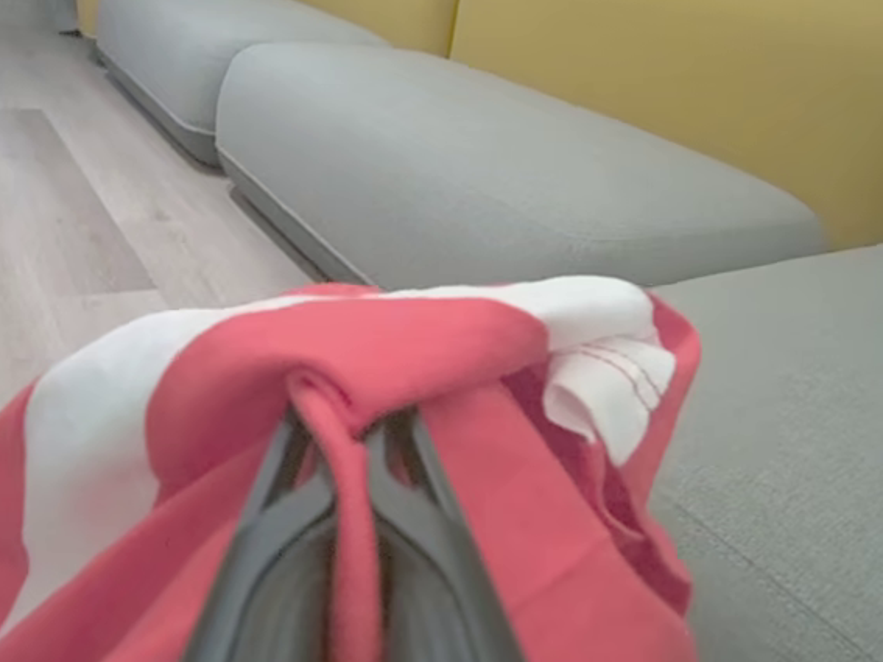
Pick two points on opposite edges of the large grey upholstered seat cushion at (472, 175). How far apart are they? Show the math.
Actual size ≈ 113.2 cm
Edges: (222, 153), (804, 206)
Apparent size = √((804 - 222)² + (206 - 153)²) = 584 px
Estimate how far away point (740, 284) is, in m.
0.746
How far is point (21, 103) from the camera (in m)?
2.258
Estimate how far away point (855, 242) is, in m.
1.150
